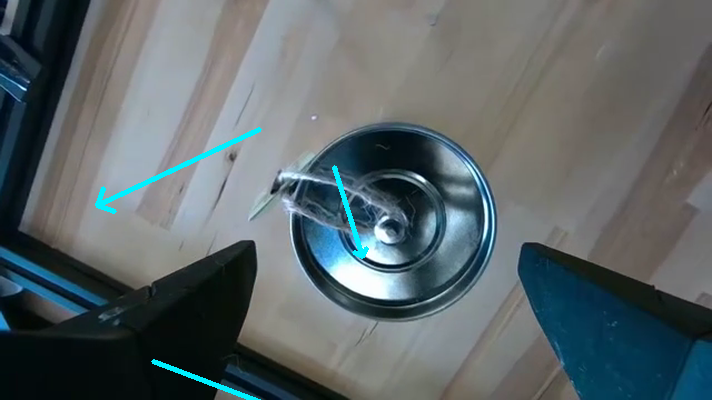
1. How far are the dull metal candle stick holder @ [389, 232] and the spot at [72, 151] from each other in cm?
22.7
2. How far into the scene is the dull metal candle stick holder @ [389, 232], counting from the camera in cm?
13.1
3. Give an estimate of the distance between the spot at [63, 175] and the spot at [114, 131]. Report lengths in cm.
4.8
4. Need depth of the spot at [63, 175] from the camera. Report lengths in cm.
23.6
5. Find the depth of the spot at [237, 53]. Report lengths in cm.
21.3
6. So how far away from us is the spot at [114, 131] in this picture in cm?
22.8
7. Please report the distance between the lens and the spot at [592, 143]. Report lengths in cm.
20.7
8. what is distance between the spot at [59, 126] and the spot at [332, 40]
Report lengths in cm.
18.4
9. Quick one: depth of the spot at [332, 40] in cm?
20.7
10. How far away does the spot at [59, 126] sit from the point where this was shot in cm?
23.0
